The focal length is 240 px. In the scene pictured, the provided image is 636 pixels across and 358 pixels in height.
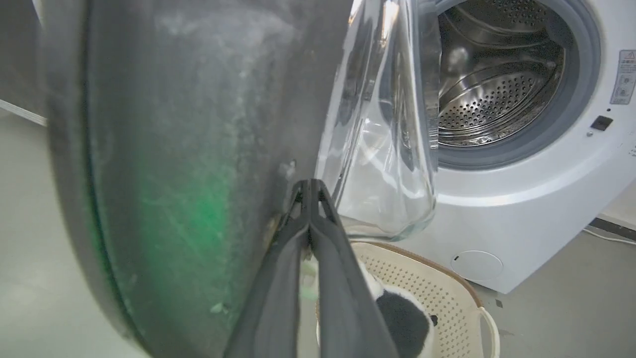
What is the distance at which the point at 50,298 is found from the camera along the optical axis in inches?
19.55

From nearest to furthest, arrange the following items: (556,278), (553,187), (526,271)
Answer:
(553,187), (526,271), (556,278)

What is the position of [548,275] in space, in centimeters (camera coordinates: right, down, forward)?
(71.3, 31.0, 70.4)

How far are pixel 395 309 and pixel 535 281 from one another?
557 mm

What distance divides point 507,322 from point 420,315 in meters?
0.332

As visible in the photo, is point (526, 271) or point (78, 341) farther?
point (526, 271)

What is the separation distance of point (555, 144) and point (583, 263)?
673 mm

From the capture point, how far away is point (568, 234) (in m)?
0.464

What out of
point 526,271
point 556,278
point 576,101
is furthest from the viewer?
point 556,278

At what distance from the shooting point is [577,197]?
0.423m

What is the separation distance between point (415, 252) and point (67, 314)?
2.660 ft

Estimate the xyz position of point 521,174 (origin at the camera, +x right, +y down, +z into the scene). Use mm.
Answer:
(404, 2, 461)

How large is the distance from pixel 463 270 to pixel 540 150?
1.149 ft

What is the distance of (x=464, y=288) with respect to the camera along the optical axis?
18.81 inches

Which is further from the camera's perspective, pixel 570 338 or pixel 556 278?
pixel 556 278

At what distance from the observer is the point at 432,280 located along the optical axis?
51.7 centimetres

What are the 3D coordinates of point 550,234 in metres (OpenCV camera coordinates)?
(0.488, 0.127, 0.480)

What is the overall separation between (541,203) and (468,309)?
0.822 ft

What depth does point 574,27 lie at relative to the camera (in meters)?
0.326

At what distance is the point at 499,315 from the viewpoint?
1.939 feet

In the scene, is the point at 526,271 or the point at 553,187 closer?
the point at 553,187

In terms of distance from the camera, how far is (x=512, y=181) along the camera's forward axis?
473 millimetres

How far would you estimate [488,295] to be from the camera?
63.3cm
